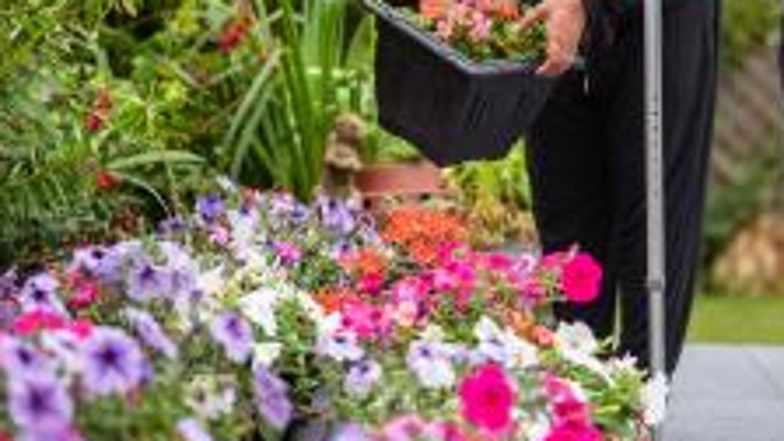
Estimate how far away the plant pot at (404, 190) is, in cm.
534.8
